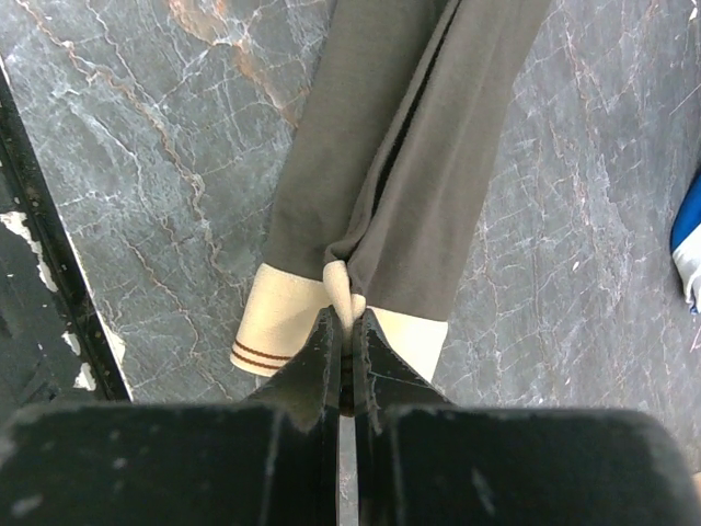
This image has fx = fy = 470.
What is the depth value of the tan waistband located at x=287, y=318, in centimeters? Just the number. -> 15.8
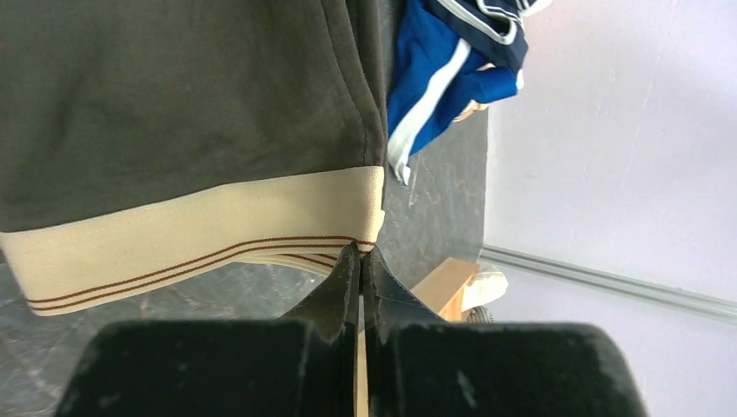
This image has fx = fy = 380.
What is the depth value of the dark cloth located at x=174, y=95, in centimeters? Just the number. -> 16.8
